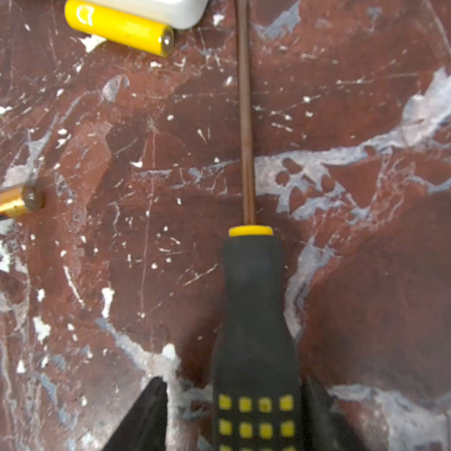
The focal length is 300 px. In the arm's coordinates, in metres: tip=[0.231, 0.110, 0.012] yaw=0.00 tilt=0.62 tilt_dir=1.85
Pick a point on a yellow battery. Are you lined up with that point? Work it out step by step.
Yellow battery: pixel (148, 35)
Spot straight below the gripper: (226, 391)
Gap right in the image ≈ -0.028 m
Gap up in the image ≈ 0.116 m
Image right, in the arm's axes = (cos(yaw), sin(yaw)) = (cos(0.00), sin(0.00)) = (1.000, 0.000)
Image up, in the arm's axes = (-sin(yaw), cos(yaw)) = (0.000, 1.000)
Move = gap right * image right + gap up * image up = -0.028 * (1.000, 0.000) + 0.116 * (0.000, 1.000) = (-0.028, 0.116) m
New position = tip + move = (0.231, 0.110) + (-0.028, 0.116) = (0.203, 0.226) m
Length of the move = sqrt((-0.028)^2 + 0.116^2) = 0.119 m
Lined up (within 0.02 m)? 0.119 >= 0.02, so no
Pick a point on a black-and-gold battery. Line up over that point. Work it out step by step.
Black-and-gold battery: pixel (13, 202)
Spot straight below the gripper: (226, 391)
Gap right in the image ≈ -0.079 m
Gap up in the image ≈ 0.059 m
Image right, in the arm's axes = (cos(yaw), sin(yaw)) = (cos(0.00), sin(0.00)) = (1.000, 0.000)
Image up, in the arm's axes = (-sin(yaw), cos(yaw)) = (0.000, 1.000)
Move = gap right * image right + gap up * image up = -0.079 * (1.000, 0.000) + 0.059 * (0.000, 1.000) = (-0.079, 0.059) m
New position = tip + move = (0.231, 0.110) + (-0.079, 0.059) = (0.152, 0.169) m
Length of the move = sqrt((-0.079)^2 + 0.059^2) = 0.099 m
Lined up already (within 0.02 m)? 0.099 >= 0.02, so no
